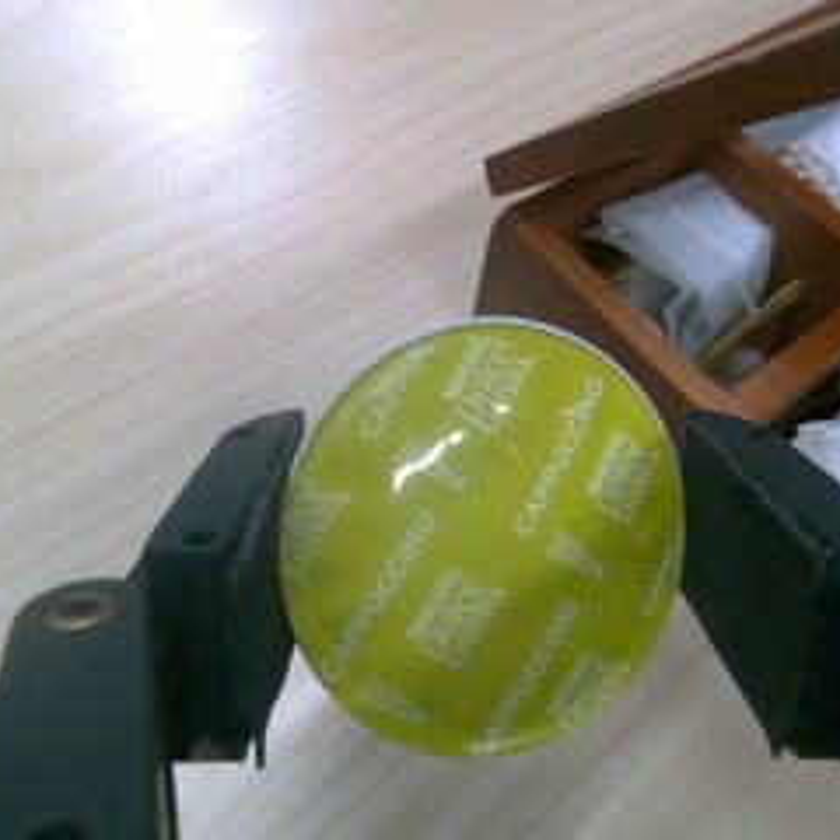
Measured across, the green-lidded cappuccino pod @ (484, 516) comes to 2 inches.
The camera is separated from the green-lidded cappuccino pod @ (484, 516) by 3 inches.
